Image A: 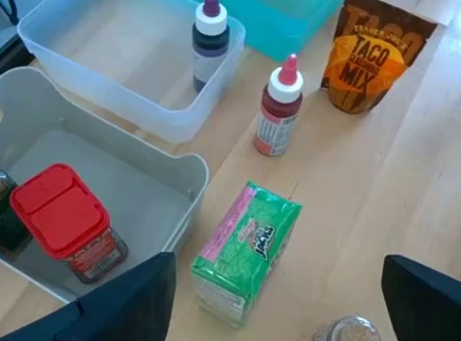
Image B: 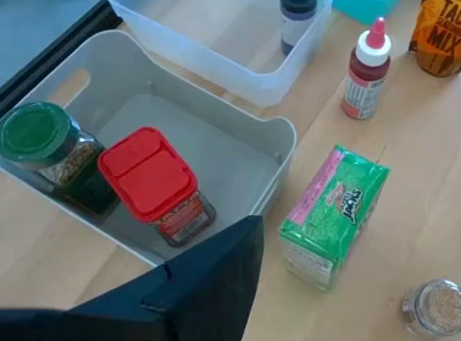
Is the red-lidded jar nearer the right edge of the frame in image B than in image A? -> Yes.
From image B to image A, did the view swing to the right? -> Yes.
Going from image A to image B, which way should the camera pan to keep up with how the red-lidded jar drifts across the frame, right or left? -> Right.
